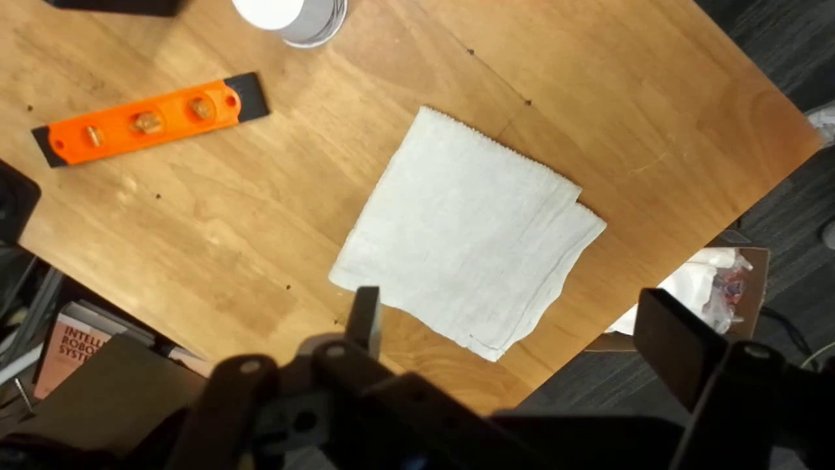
Does the white towel at pixel (471, 235) have a width above 16 in? Write 1 for yes and 0 for no.

0

Across the image, toward the box at pixel (755, 294), which way does the white towel at pixel (471, 235) need to go? Left or right?

right

Relative to the camera, is the box at pixel (755, 294) closer or farther than the white towel at pixel (471, 235)?

farther

